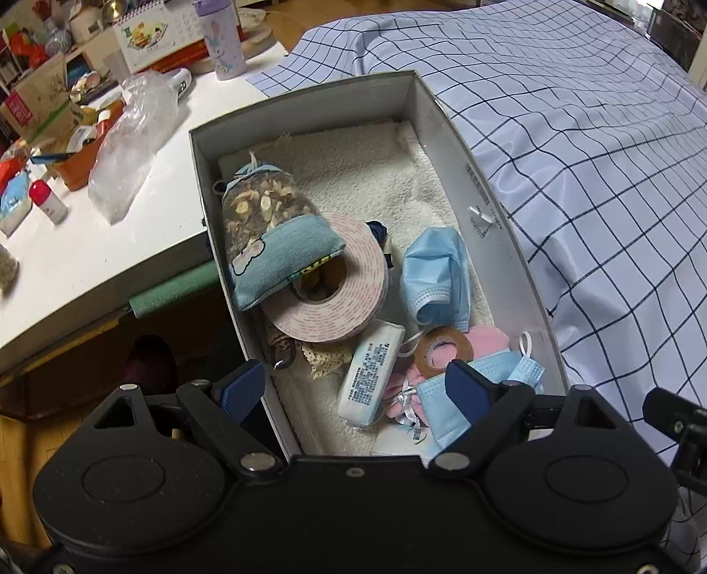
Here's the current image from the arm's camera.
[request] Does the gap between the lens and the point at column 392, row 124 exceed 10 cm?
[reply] yes
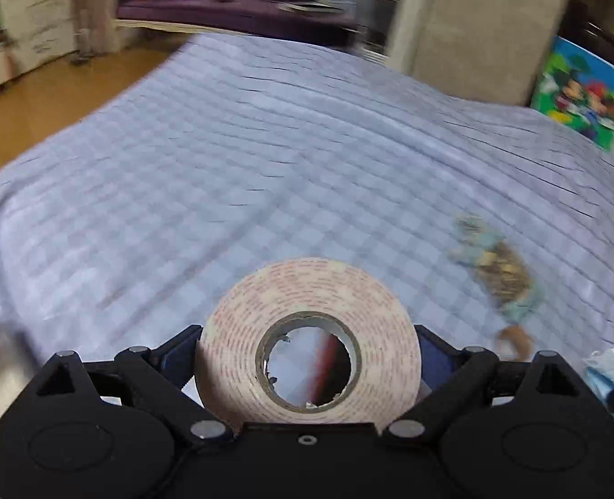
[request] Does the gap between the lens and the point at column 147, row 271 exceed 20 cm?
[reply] yes
